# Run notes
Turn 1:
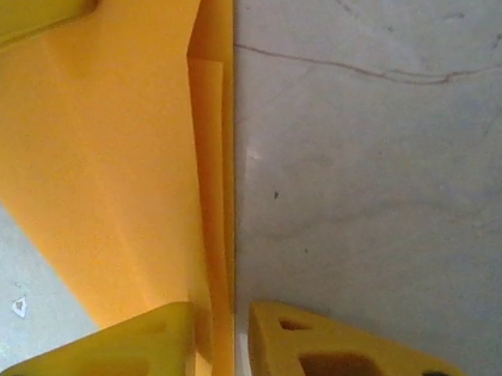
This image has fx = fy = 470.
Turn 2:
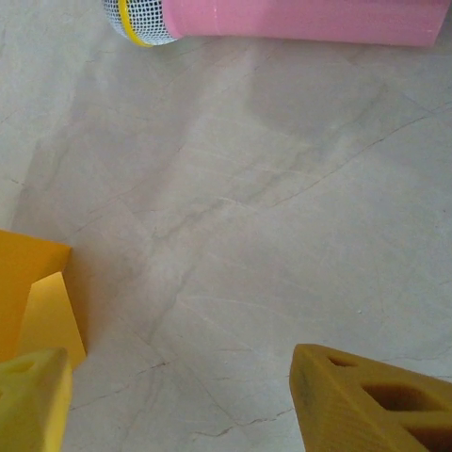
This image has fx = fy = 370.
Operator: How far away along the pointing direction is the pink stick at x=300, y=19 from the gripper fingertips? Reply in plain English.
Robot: 13.4 cm forward.
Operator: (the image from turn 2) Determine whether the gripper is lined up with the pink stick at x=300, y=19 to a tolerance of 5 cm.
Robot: no
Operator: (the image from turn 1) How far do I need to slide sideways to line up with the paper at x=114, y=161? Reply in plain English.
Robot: 2.2 cm to the left, roughly.
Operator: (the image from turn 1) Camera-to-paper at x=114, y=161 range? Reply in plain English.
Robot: Roughly 9.4 cm.
